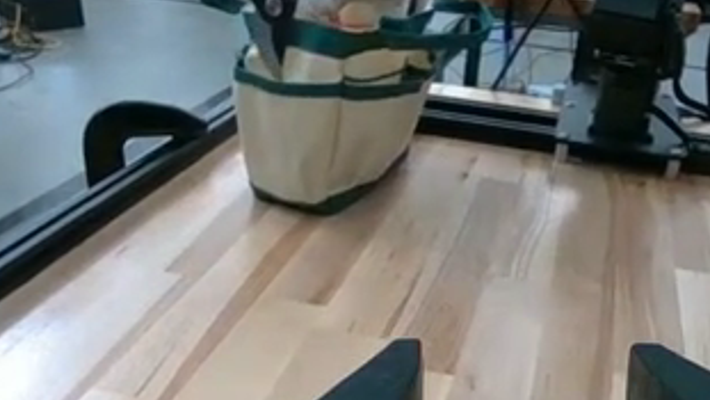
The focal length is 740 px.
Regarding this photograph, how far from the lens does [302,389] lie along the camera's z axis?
0.39 metres

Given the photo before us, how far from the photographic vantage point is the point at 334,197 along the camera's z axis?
1.915 feet

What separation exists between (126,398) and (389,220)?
25.4 cm

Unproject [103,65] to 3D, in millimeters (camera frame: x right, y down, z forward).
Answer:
(-1271, -683, 4080)

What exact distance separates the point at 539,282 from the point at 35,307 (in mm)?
318

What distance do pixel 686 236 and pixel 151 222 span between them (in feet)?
1.36

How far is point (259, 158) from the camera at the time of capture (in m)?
0.58

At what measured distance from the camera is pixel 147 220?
572 millimetres

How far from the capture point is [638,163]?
0.69 metres

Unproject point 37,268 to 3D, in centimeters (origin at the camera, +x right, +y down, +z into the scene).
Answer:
(-19.9, 4.5, 49.8)

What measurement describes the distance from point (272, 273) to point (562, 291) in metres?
0.20

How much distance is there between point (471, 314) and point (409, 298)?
4.2 centimetres

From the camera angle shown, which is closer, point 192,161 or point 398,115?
point 398,115

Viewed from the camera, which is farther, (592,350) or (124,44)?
(124,44)

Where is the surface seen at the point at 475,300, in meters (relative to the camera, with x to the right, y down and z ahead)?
(0.080, 0.066, 0.475)

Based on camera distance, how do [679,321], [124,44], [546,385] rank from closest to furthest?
[546,385] → [679,321] → [124,44]

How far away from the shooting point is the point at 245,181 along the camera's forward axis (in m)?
0.64

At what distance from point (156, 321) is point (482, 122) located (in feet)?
1.36

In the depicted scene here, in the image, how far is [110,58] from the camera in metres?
4.22

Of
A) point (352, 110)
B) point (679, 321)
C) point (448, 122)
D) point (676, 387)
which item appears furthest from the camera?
point (448, 122)

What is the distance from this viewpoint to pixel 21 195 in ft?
8.63

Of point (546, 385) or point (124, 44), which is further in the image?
point (124, 44)

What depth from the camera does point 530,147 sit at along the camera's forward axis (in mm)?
734
